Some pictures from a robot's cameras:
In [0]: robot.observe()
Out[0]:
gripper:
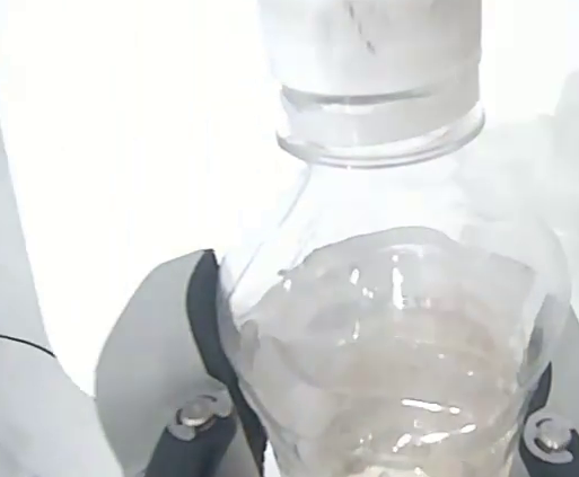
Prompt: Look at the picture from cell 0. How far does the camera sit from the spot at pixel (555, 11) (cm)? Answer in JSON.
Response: {"answer_cm": 19.1}

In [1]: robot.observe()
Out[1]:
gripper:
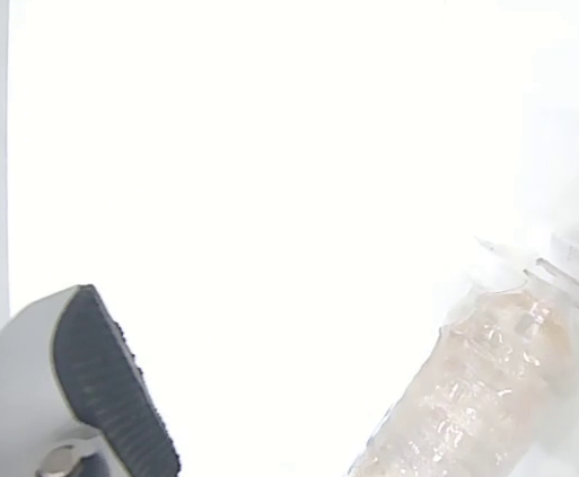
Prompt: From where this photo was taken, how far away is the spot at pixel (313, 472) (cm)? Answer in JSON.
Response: {"answer_cm": 31.7}

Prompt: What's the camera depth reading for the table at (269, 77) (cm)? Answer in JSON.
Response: {"answer_cm": 30.9}

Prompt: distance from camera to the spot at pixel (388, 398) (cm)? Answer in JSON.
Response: {"answer_cm": 29.2}

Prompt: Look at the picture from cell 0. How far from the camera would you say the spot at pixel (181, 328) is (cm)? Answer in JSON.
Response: {"answer_cm": 11.0}

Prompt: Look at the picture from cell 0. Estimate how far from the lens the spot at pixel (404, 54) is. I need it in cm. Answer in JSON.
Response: {"answer_cm": 8.2}

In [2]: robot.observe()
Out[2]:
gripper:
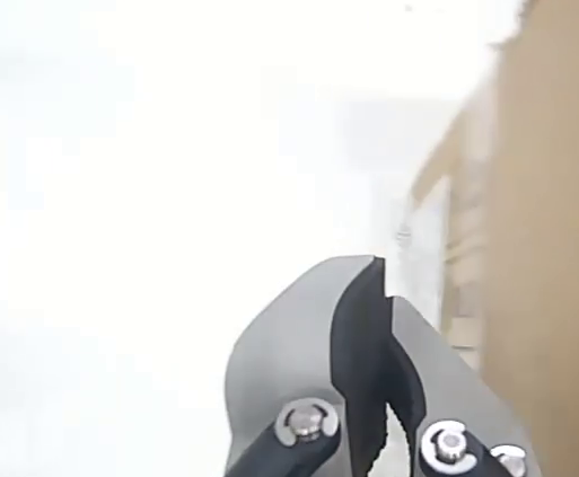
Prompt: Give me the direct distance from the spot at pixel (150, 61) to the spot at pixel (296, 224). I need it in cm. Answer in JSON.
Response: {"answer_cm": 12.4}

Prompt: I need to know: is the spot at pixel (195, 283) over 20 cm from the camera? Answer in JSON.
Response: {"answer": true}

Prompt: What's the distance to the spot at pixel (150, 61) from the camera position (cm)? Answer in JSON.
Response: {"answer_cm": 33.5}

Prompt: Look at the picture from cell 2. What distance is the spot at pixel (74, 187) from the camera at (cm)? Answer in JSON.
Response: {"answer_cm": 32.2}

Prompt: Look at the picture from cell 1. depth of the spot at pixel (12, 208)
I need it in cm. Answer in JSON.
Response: {"answer_cm": 40.4}

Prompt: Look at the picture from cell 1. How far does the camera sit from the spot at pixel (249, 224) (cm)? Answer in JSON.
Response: {"answer_cm": 32.2}

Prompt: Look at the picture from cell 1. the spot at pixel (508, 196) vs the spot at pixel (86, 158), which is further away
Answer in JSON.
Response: {"answer": "spot at pixel (86, 158)"}

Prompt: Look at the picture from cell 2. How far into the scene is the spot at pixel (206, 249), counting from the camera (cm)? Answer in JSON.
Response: {"answer_cm": 31.5}

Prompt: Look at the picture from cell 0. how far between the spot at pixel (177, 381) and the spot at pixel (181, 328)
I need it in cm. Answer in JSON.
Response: {"answer_cm": 1.3}

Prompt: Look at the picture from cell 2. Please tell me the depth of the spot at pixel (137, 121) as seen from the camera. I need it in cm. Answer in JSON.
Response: {"answer_cm": 32.8}

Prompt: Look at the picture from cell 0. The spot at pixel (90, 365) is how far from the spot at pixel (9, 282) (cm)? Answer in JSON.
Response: {"answer_cm": 121.0}

